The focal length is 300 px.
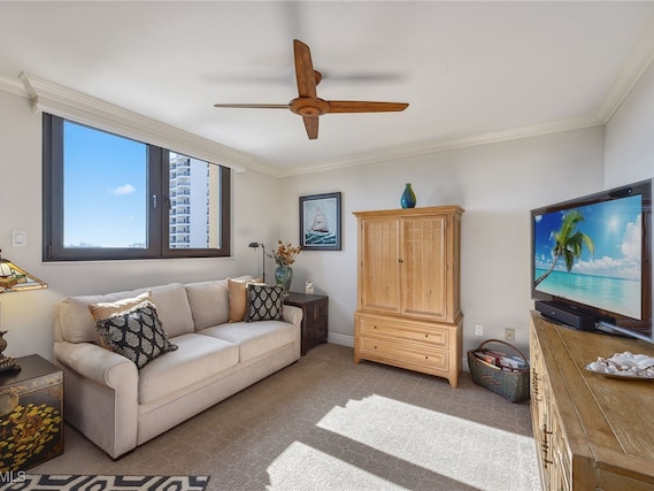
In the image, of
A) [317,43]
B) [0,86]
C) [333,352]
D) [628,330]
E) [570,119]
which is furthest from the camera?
[333,352]

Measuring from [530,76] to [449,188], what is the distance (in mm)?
1279

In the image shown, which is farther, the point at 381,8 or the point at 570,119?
the point at 570,119

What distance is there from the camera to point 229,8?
4.60ft

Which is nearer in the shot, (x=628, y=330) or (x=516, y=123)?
(x=628, y=330)

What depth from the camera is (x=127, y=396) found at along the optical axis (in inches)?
66.7

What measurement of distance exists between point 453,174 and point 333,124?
54.1 inches

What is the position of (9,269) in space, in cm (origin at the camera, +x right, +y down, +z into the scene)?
(-193, 15, 173)

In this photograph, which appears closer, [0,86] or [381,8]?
[381,8]

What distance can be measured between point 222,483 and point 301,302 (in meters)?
1.94

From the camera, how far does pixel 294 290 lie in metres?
4.23

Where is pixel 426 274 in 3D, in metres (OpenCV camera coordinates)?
(0.93, 0.27, 2.86)

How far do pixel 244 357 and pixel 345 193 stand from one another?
2.29 m

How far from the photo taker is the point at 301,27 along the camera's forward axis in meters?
1.52

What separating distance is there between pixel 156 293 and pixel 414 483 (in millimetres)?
2284

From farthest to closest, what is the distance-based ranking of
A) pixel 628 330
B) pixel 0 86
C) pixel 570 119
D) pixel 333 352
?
pixel 333 352
pixel 570 119
pixel 0 86
pixel 628 330

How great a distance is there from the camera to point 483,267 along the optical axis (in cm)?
303

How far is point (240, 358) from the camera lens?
7.94ft

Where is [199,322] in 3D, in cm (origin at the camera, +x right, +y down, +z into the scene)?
(-121, 73, 277)

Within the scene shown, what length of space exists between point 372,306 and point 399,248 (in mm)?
668

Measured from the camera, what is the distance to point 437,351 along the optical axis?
277cm

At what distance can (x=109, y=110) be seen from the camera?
7.69 feet

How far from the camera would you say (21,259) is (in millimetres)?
2008
